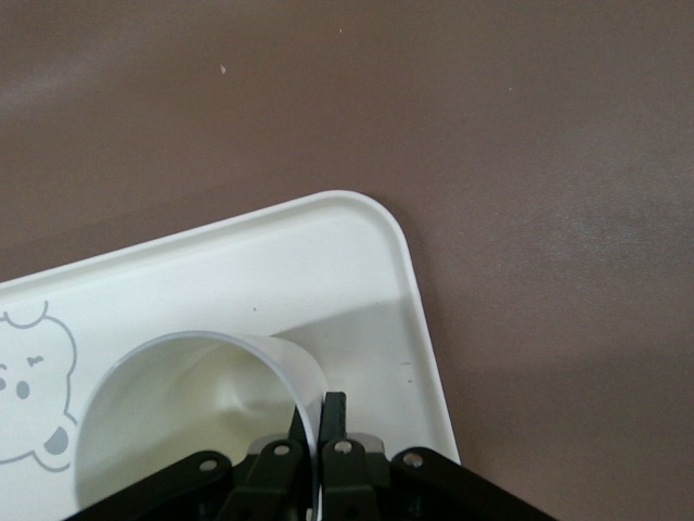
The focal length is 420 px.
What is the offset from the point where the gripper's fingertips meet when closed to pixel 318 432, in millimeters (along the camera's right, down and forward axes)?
(1, -5, -28)

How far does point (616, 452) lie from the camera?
0.589 feet

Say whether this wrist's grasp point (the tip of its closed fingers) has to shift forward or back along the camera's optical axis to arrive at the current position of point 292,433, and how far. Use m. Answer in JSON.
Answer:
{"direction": "back", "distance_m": 0.034}

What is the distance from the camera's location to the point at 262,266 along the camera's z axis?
0.207 meters

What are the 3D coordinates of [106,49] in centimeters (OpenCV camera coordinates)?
(-13.6, -11.9, 23.2)

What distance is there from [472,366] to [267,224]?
0.118 m

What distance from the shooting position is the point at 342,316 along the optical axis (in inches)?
7.87

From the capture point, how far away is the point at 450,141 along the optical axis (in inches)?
7.83

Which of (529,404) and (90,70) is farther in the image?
(90,70)

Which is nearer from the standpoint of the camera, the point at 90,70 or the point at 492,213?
the point at 492,213

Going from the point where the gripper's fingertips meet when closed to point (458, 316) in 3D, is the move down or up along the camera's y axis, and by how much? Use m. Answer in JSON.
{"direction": "up", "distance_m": 0.035}

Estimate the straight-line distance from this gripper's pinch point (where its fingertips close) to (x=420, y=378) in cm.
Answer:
5.2

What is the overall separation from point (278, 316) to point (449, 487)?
12.5 cm

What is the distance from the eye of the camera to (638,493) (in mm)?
177

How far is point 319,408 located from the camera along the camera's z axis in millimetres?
148

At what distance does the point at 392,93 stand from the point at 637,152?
114 millimetres

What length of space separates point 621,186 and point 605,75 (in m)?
0.051

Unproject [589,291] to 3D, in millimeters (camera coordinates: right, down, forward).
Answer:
(106, 13, 185)

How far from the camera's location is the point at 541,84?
0.635 ft

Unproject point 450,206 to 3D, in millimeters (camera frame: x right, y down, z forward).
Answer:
(47, -26, 197)

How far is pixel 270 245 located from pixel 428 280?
0.079m

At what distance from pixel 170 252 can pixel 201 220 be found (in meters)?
0.022

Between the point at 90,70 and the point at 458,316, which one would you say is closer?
the point at 458,316

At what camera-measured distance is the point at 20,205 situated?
0.236 m

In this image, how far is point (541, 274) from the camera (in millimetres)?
189
